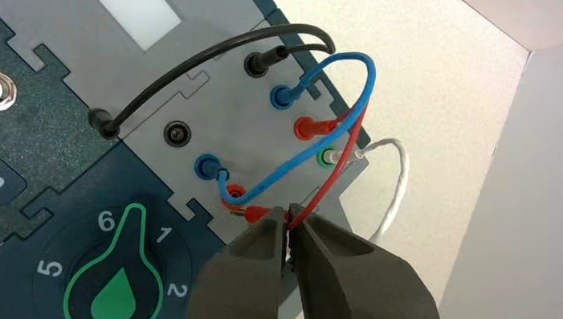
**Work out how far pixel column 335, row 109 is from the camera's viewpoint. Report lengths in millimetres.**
~209mm

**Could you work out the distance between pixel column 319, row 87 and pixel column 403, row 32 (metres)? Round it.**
~0.17m

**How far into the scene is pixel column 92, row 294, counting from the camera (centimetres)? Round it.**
~15cm

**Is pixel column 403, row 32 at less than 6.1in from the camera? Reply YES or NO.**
NO

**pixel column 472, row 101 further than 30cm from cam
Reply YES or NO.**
YES

